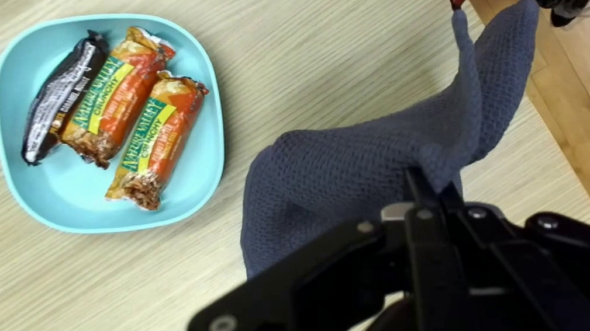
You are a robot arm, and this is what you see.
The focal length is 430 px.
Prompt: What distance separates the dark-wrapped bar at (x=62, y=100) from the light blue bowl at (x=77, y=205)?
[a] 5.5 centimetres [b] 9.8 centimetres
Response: [b]

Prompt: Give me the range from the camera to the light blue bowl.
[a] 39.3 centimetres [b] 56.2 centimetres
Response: [a]

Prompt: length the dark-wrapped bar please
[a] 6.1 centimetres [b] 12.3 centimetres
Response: [b]

